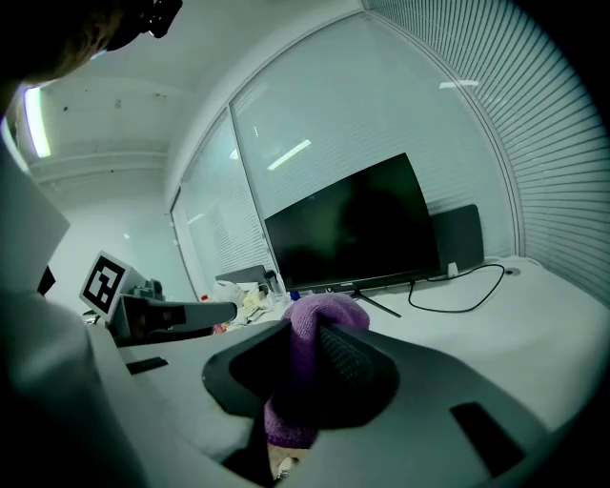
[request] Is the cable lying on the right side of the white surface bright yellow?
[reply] No, the cable on the right side of the white surface is black.
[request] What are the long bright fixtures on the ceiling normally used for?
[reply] Lighting the room
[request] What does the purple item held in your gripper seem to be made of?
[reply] It seems to be made of soft, fuzzy fabric, like towelling.
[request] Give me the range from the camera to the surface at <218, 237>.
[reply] 119.5 cm.
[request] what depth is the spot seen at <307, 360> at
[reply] 9.3 cm.
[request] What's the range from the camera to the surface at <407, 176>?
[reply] 34.7 cm.
